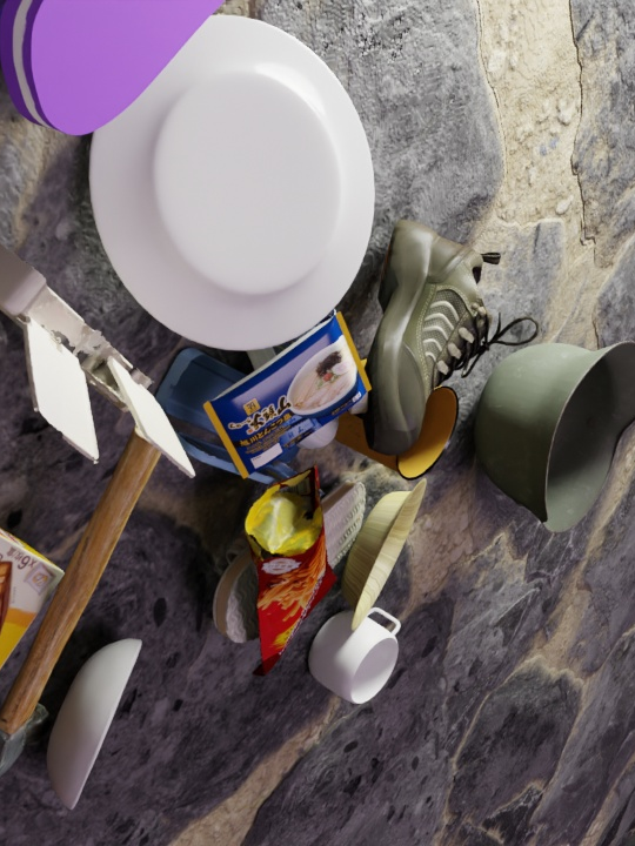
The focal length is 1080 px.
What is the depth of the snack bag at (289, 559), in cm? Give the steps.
Endpoints: (313, 467), (259, 674)
Physical span ≈ 19.8 cm
Span in pixels = sqrt((313 - 259)^2 + (674 - 467)^2) = 214 px
Distance from the camera = focal length * physical span / span in pixels = 1080 * 19.8 / 214 = 99.9 cm
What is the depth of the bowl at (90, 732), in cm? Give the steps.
Endpoints: (133, 638), (65, 807)
Physical span ≈ 15.5 cm
Span in pixels = sqrt((133 - 65)^2 + (807 - 638)^2) = 182 px
Distance from the camera = focal length * physical span / span in pixels = 1080 * 15.5 / 182 = 92.0 cm
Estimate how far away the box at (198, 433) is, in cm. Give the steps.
Endpoints: (179, 350), (274, 482)
Physical span ≈ 14.3 cm
Span in pixels = sqrt((274 - 179)^2 + (482 - 350)^2) = 163 px
Distance from the camera = focal length * physical span / span in pixels = 1080 * 14.3 / 163 = 94.7 cm
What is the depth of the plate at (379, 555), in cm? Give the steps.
Endpoints: (419, 481), (351, 629)
Physical span ≈ 18.0 cm
Span in pixels = sqrt((419 - 351)^2 + (629 - 481)^2) = 163 px
Distance from the camera = focal length * physical span / span in pixels = 1080 * 18.0 / 163 = 119.3 cm
